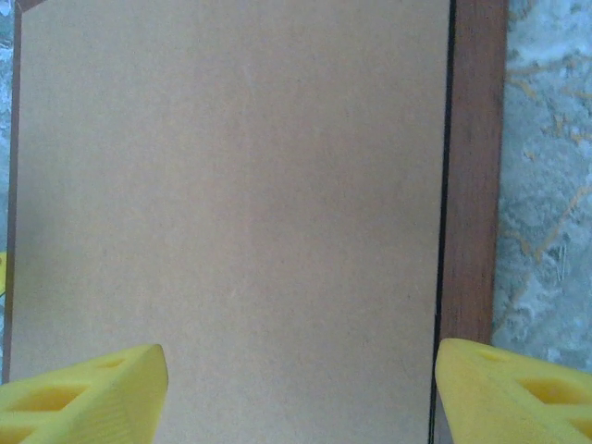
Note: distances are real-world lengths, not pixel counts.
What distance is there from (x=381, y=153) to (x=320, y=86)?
1.69 inches

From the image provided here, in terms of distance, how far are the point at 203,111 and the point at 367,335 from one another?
14.2 cm

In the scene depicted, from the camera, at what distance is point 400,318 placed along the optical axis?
13.9cm

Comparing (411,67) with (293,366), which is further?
(293,366)

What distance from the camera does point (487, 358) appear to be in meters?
0.08

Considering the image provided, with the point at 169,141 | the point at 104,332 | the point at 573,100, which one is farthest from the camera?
the point at 104,332

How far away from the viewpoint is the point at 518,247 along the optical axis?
0.395 ft

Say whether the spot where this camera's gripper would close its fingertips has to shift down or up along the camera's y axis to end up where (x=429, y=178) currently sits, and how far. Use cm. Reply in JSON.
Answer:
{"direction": "up", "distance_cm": 5.2}

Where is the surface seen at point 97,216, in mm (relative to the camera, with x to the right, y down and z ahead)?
(-137, -4, 246)

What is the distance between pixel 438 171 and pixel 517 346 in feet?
0.21

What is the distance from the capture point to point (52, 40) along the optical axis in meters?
0.28

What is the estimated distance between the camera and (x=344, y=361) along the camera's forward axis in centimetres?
15.1

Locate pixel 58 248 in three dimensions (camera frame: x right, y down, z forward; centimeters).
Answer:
(-18.1, 2.0, 27.1)

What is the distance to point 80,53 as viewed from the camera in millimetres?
260

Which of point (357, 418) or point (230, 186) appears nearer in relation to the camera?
point (357, 418)

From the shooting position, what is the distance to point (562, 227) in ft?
0.38

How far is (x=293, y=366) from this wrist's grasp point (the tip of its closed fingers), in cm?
7.7

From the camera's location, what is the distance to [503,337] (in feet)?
0.40

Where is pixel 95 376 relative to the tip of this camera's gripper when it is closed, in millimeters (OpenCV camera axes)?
(-42, -4, -20)

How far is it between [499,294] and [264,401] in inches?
4.56

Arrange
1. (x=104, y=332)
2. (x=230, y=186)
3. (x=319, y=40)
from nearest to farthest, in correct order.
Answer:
(x=319, y=40)
(x=230, y=186)
(x=104, y=332)

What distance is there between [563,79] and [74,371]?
0.522 ft

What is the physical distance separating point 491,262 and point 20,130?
0.37 metres

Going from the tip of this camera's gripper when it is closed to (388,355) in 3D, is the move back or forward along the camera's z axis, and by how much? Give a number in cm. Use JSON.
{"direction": "forward", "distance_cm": 4.8}

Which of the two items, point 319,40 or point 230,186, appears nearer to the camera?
point 319,40

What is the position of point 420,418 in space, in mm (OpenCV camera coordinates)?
(46, 74, 135)

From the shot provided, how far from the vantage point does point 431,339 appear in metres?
0.13
